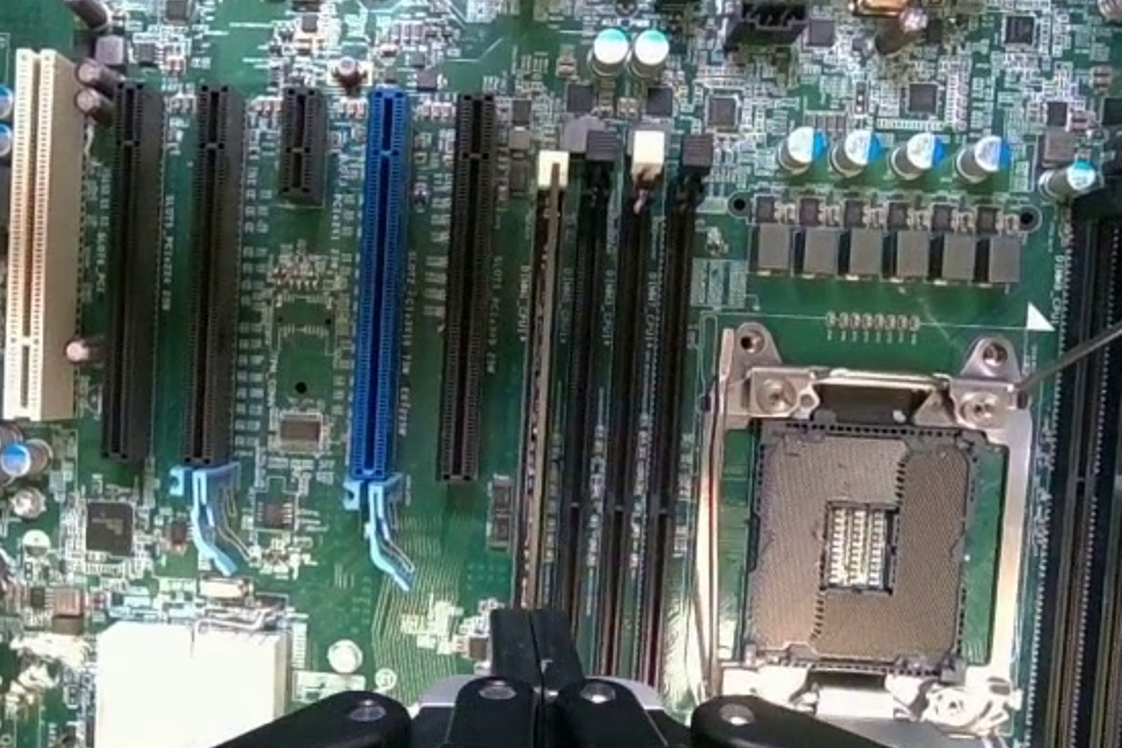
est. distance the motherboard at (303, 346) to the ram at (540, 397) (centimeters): 5.9
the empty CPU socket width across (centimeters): 4.9
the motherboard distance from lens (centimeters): 19.7
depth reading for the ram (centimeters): 19.2
